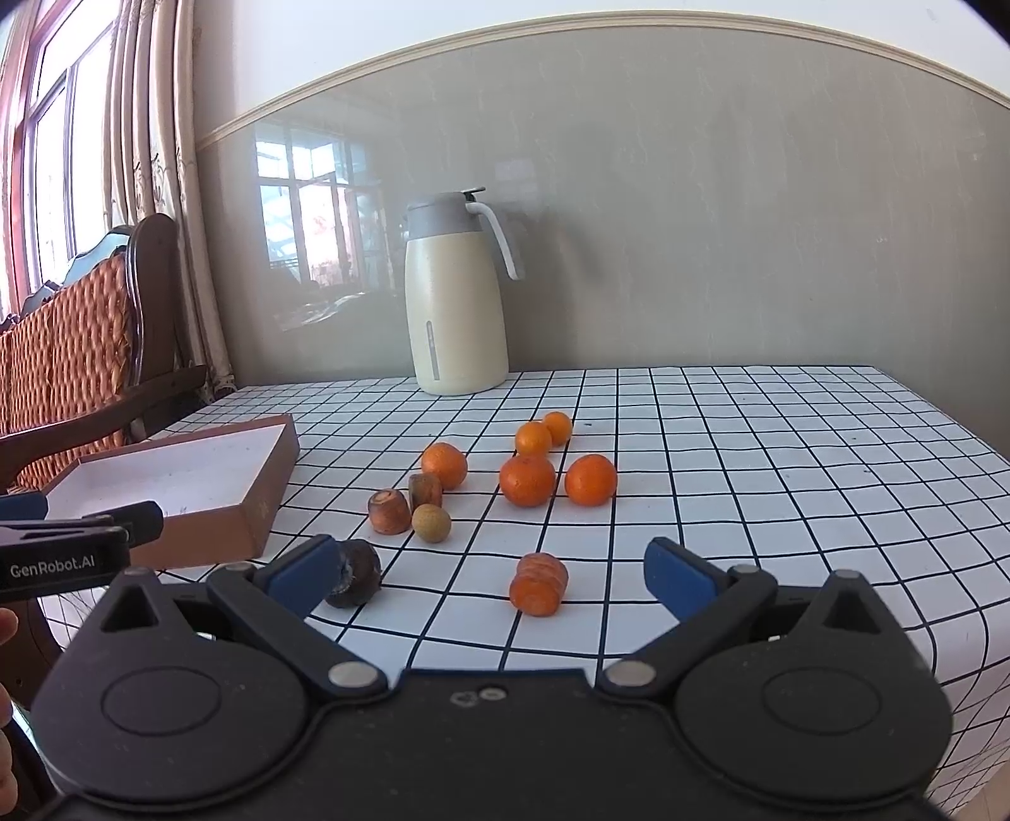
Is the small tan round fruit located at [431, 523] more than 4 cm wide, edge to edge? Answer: No
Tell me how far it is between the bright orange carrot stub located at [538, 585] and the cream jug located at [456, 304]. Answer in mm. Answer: roughly 440 mm
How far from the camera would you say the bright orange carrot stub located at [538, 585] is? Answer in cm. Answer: Depth: 24.0 cm.
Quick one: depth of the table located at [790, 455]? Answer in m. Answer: I'd say 0.367 m.
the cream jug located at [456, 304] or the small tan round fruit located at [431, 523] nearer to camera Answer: the small tan round fruit
